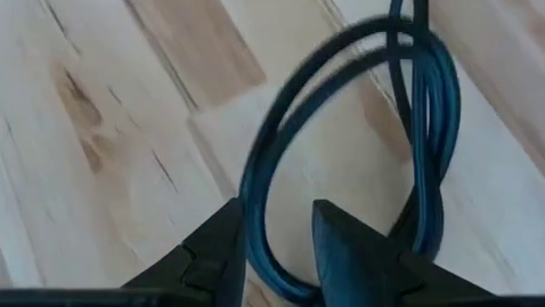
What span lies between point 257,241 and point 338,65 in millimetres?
96

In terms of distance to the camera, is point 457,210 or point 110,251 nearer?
point 110,251

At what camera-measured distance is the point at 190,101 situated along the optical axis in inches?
6.73

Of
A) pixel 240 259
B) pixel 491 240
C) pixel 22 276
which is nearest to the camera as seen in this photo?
pixel 240 259

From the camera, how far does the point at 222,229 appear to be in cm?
8.2

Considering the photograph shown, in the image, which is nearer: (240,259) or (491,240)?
(240,259)

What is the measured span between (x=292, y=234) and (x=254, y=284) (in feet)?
0.084

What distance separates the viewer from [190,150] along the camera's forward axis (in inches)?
6.44

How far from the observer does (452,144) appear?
14.8 centimetres

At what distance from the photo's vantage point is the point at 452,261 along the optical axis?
0.160 meters

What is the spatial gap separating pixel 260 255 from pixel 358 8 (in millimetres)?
138

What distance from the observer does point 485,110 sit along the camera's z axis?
185mm

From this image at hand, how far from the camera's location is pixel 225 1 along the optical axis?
0.190m

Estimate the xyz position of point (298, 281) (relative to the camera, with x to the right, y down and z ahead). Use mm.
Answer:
(10, 50, 146)

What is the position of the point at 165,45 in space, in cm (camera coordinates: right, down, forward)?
(-5.3, -5.3, 17.9)

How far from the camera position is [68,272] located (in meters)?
0.142

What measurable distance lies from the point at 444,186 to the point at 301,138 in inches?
2.66

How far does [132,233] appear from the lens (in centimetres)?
15.0

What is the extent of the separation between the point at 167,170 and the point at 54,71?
2.93 inches

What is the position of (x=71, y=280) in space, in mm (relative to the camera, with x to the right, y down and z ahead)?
(-81, 51, 141)

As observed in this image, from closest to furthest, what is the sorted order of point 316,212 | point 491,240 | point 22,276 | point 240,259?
1. point 240,259
2. point 316,212
3. point 22,276
4. point 491,240

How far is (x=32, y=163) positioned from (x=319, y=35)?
0.484 ft

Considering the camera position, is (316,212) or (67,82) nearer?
(316,212)
